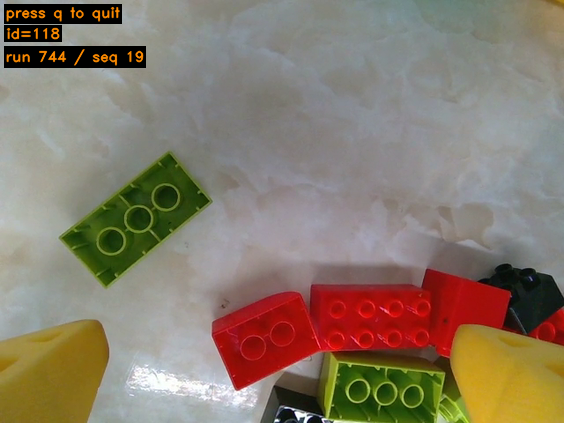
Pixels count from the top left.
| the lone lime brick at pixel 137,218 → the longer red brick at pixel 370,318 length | 13 centimeters. |
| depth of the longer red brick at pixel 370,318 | 18 centimeters. |
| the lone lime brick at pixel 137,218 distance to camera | 16 centimeters. |
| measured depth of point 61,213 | 17 centimeters. |
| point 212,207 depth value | 19 centimeters. |
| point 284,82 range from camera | 19 centimeters. |
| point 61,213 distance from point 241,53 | 13 centimeters. |
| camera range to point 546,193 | 22 centimeters. |
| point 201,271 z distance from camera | 19 centimeters. |
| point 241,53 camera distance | 19 centimeters. |
